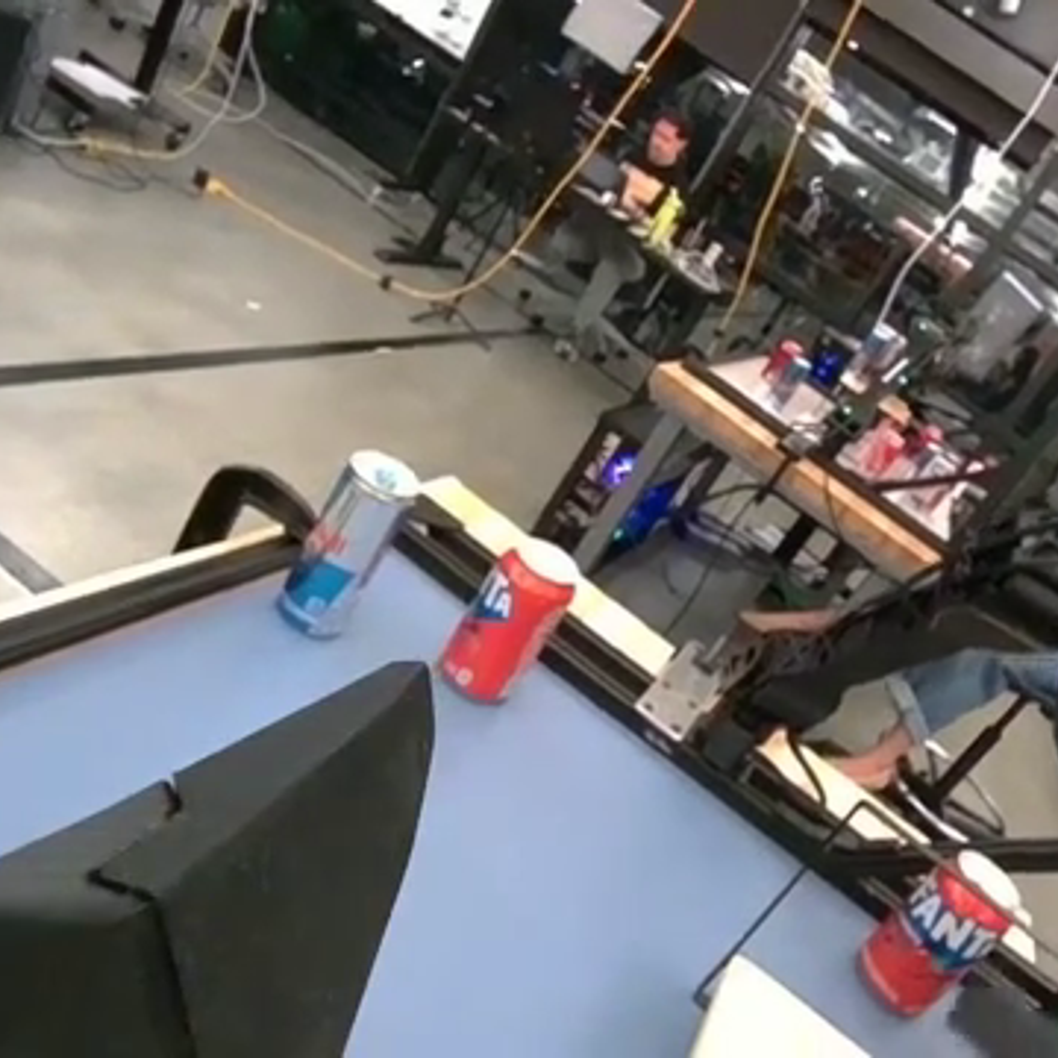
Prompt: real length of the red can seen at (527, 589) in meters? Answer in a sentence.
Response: The object referred to as the red can seen at (527, 589) is roughly 0.133 metres long.

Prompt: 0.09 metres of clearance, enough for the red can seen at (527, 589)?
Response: yes

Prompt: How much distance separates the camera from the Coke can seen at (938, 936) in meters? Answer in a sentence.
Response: The distance from the camera to the Coke can seen at (938, 936) is 0.683 metres.

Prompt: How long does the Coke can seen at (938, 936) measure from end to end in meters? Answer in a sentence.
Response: A ruler laid along the Coke can seen at (938, 936) would read about 0.132 metres.

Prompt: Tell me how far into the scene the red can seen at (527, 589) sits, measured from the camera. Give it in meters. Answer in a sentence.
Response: Seen from the camera, the red can seen at (527, 589) lies at a depth of 0.714 metres.

